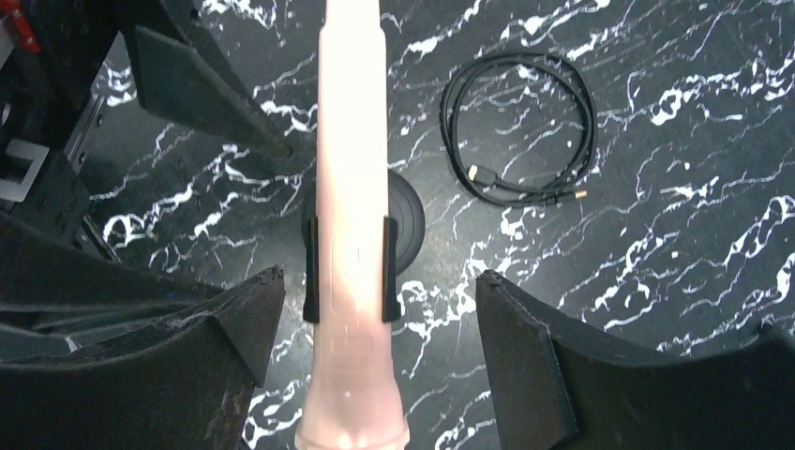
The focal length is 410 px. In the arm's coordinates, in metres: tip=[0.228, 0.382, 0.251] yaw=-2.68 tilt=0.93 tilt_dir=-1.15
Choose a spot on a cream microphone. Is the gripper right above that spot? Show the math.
Cream microphone: at (354, 419)
Going straight down, the gripper lands at: (376, 273)
Error right in the image ≈ -0.009 m
Error up in the image ≈ -0.059 m
Image right, in the arm's axes = (cos(yaw), sin(yaw)) = (cos(-2.68), sin(-2.68)) = (-0.895, -0.445)
Image up, in the arm's axes = (-sin(yaw), cos(yaw)) = (0.445, -0.895)
Move = error right * image right + error up * image up = -0.009 * (-0.895, -0.445) + (-0.059) * (0.445, -0.895) = (-0.018, 0.057) m
Goal = tip + move = (0.228, 0.382) + (-0.018, 0.057) = (0.210, 0.439) m
Length of the move = sqrt((-0.018)^2 + 0.057^2) = 0.060 m
Lined up (within 0.02 m)? 0.060 >= 0.02, so no
